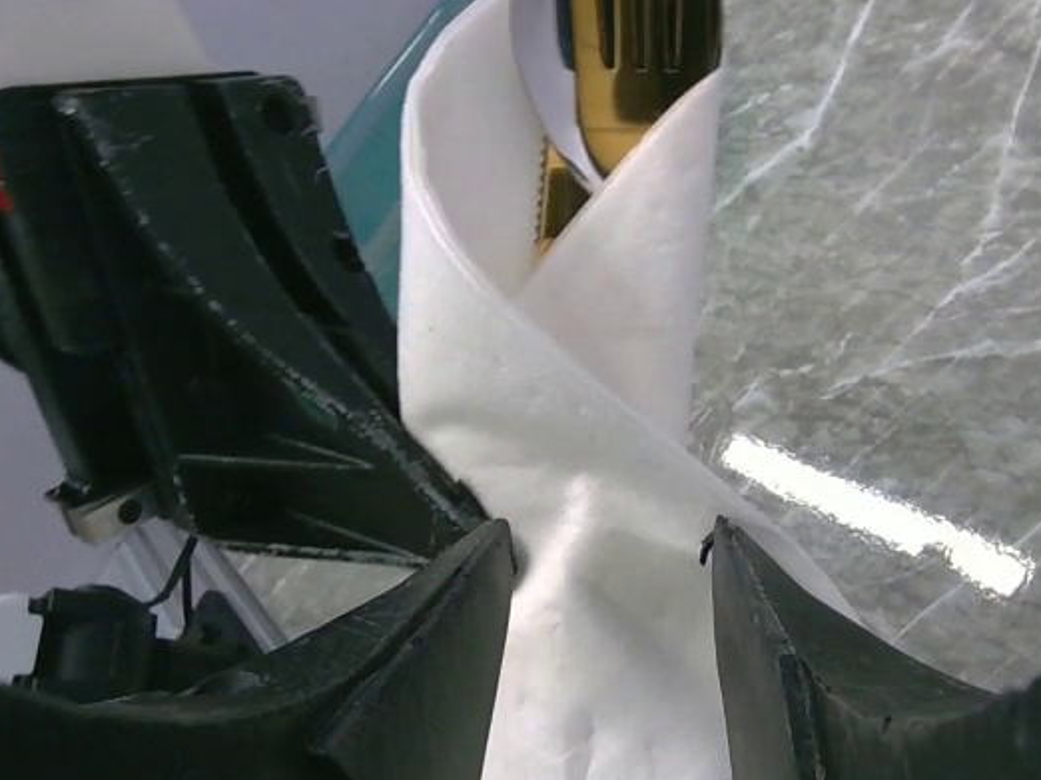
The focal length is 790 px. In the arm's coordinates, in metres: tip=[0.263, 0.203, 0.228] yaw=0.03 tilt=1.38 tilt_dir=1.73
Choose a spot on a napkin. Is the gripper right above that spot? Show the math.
Napkin: at (543, 372)
Where the gripper would land: (619, 545)
Gap right in the picture: about 0.004 m
Gap up in the picture: about 0.024 m
Picture right, in the arm's axes = (cos(yaw), sin(yaw)) = (cos(0.03), sin(0.03)) = (1.000, 0.030)
Picture up, in the arm's axes = (-sin(yaw), cos(yaw)) = (-0.030, 1.000)
Move = gap right * picture right + gap up * picture up = 0.004 * (1.000, 0.030) + 0.024 * (-0.030, 1.000) = (0.003, 0.024) m
New position = tip + move = (0.263, 0.203) + (0.003, 0.024) = (0.266, 0.227) m
Distance to move = sqrt(0.003^2 + 0.024^2) = 0.024 m
Lined up (within 0.02 m)? 0.024 >= 0.02, so no
